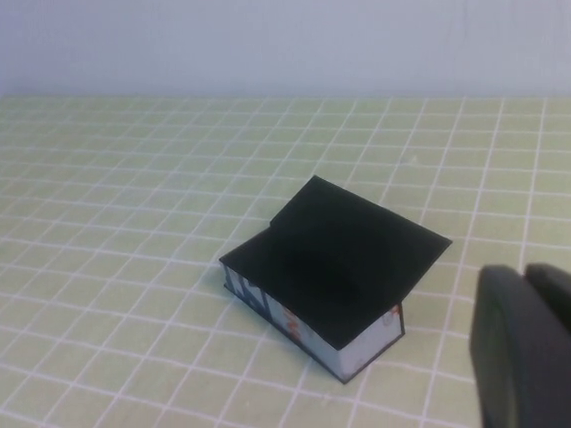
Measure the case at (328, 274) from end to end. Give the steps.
True size ≈ 13.8 cm
Edges: (282, 332), (383, 208)
Size in pixels = √((383 - 282)² + (332 - 208)²) = 160 px
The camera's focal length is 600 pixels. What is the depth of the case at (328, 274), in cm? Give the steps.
Depth = focal length × true size / size in pixels = 600 × 13.8 / 160 = 51.8 cm
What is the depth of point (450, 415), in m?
0.419
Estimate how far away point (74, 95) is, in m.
1.072
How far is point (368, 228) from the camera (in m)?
0.520
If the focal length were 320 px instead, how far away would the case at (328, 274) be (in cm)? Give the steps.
Depth = focal length × true size / size in pixels = 320 × 13.8 / 160 = 27.6 cm
